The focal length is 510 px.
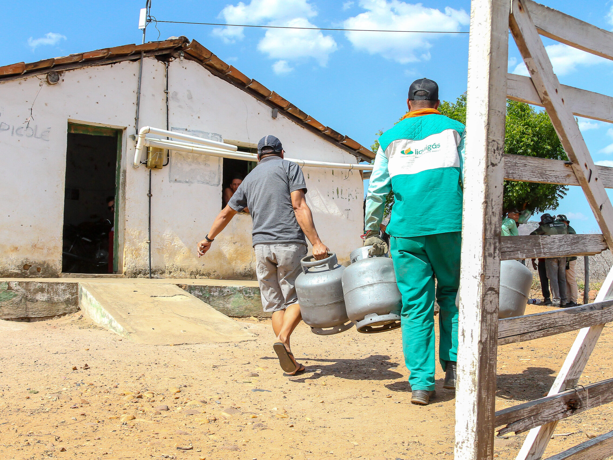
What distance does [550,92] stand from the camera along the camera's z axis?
1.67m

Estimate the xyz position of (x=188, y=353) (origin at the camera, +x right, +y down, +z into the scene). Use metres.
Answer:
(-0.99, 1.03, 4.27)

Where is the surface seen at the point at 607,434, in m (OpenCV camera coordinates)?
(1.11, 0.75, 1.92)

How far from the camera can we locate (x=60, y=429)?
2433mm

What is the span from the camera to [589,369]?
4.14 m

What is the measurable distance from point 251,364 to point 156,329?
1.37 m

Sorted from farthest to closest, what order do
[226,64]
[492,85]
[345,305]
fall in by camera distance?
[226,64] → [345,305] → [492,85]

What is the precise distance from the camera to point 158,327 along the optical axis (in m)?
4.98

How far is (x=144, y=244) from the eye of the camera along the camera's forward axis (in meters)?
7.82

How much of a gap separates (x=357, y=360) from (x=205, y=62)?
6169mm

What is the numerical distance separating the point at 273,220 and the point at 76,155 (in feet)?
32.7

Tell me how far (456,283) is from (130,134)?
626cm

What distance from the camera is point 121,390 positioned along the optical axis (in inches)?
123

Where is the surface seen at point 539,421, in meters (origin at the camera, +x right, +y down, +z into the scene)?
(0.75, 0.62, 1.67)

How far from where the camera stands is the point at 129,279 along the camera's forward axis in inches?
284

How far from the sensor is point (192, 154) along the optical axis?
8401 mm

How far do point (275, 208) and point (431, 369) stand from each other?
5.49 ft

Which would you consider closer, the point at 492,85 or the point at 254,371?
the point at 492,85

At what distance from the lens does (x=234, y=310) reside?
7192mm

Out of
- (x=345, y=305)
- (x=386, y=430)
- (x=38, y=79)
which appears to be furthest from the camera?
(x=38, y=79)

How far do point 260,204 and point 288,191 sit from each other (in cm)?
24

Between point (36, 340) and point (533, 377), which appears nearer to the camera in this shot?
point (533, 377)

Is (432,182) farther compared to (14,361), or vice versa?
(14,361)
